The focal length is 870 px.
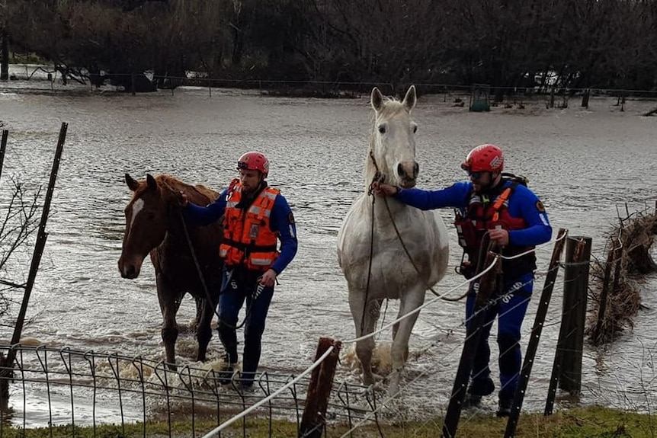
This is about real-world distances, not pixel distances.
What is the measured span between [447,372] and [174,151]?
17.4m

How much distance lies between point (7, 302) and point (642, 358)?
6.28m

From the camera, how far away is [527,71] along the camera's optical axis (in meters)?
54.0

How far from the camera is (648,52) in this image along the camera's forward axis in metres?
54.1

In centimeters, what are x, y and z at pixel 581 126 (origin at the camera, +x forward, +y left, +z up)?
(3719, -1084, 398)

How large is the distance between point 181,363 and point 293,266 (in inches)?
168

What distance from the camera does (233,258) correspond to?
6812mm

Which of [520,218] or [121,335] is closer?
[520,218]

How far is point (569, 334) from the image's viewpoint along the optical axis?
688cm

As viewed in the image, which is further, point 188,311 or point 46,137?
point 46,137

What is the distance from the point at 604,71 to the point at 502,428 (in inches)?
2047

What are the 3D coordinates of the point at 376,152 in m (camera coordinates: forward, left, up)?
(6.54, -0.36, 0.50)

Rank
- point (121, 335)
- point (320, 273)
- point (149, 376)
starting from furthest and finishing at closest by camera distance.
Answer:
point (320, 273) > point (121, 335) > point (149, 376)

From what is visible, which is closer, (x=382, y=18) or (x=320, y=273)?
(x=320, y=273)

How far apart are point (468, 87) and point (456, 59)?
8.36ft

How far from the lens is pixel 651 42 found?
5541 centimetres

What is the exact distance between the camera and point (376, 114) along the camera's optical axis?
6648 mm

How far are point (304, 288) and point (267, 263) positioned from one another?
451cm

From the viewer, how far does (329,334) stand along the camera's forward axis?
9.55m

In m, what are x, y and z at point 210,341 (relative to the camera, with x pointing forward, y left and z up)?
(8.98, 1.22, -1.27)

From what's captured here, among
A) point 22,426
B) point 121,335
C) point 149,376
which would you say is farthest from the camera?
point 121,335

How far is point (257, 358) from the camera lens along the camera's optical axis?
23.5 ft

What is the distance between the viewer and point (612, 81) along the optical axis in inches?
2176
